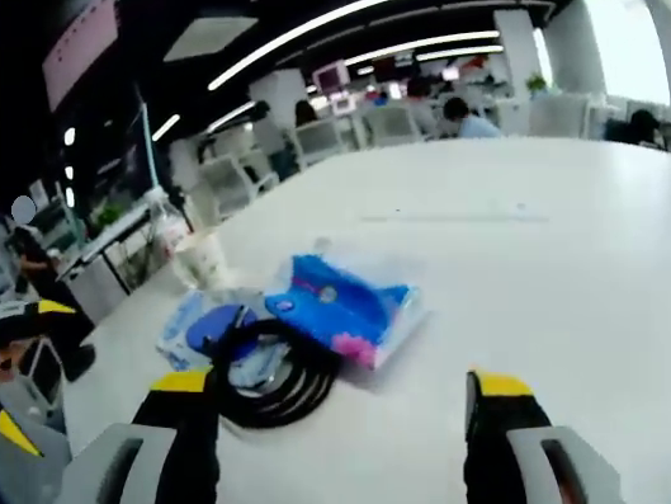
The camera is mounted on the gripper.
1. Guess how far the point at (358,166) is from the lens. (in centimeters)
Estimated at 79.1 cm.
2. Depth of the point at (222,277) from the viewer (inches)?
Approximately 15.0 in.
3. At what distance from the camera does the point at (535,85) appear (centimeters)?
It's about 204.1 cm away.
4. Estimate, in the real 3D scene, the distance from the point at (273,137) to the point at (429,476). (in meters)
3.674 m
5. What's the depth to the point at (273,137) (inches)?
Roughly 129.1 in.
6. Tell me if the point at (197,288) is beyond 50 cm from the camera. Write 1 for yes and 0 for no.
0
